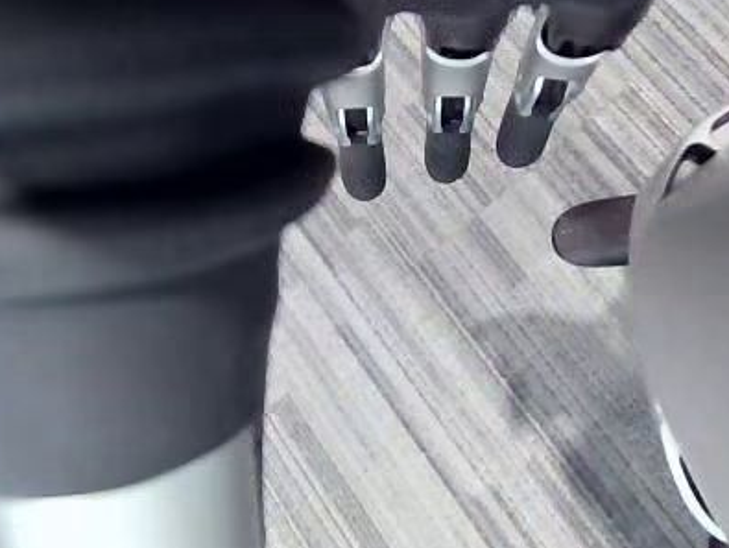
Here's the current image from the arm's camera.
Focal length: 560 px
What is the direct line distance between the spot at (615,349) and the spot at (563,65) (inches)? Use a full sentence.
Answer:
The spot at (615,349) and the spot at (563,65) are 20.0 inches apart.
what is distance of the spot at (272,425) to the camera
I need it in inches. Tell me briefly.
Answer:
The camera depth at the spot at (272,425) is 27.8 inches.
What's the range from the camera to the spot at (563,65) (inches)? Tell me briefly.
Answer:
The spot at (563,65) sits 5.2 inches from the camera.
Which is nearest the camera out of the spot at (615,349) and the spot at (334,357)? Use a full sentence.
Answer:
In the depth comparison of the spot at (615,349) and the spot at (334,357), the closer one is the spot at (615,349).
